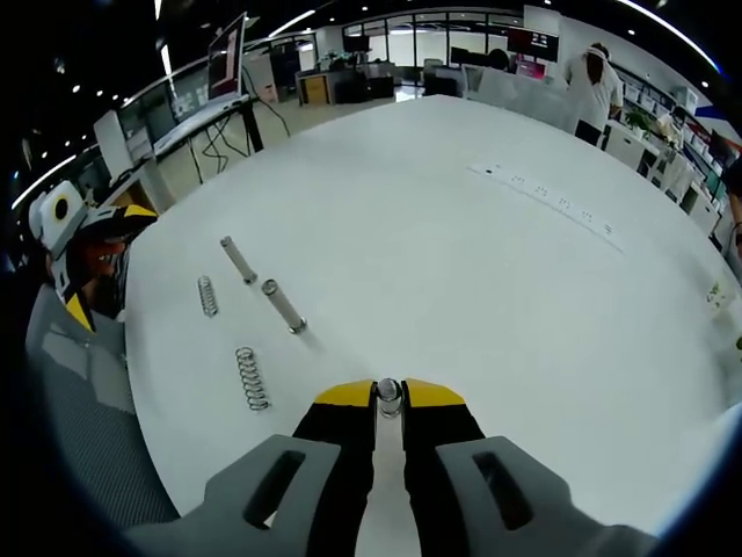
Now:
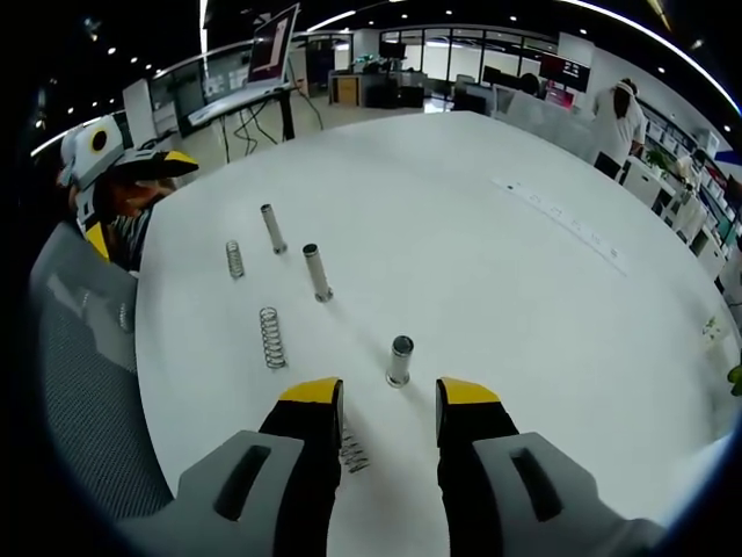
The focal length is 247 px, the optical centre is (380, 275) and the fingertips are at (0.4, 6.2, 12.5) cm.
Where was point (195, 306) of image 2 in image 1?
[177, 350]
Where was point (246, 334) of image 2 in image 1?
[228, 373]
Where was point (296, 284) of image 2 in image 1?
[268, 318]
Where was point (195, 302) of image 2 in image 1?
[176, 345]
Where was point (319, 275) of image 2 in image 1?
[287, 309]
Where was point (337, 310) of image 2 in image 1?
[313, 340]
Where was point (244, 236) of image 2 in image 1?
[215, 267]
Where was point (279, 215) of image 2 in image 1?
[244, 243]
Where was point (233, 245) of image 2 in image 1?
[205, 281]
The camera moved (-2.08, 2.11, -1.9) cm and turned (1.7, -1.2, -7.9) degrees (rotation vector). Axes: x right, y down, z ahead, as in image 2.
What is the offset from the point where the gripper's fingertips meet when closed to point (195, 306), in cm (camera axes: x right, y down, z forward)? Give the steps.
Same point in image 1: (177, 350)
Lens distortion: too large to triangulate
Estimated depth ≈ 20.7 cm
Right of the camera ≈ -19.7 cm
Down from the camera ≈ 3.3 cm
From the fingertips = (right, down, depth) − fingertips = (-19.7, 3.3, 20.7) − (0.4, 6.2, 12.5) = (-20.1, -2.9, 8.2) cm
Would the fingertips close on that exact spot? no
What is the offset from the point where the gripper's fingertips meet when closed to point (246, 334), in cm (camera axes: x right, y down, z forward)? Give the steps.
Same point in image 1: (228, 373)
Lens distortion: too large to triangulate
Estimated depth ≈ 19.0 cm
Right of the camera ≈ -11.8 cm
Down from the camera ≈ 5.2 cm
From the fingertips = (right, down, depth) − fingertips = (-11.8, 5.2, 19.0) − (0.4, 6.2, 12.5) = (-12.2, -1.0, 6.5) cm
Would the fingertips close on that exact spot? no
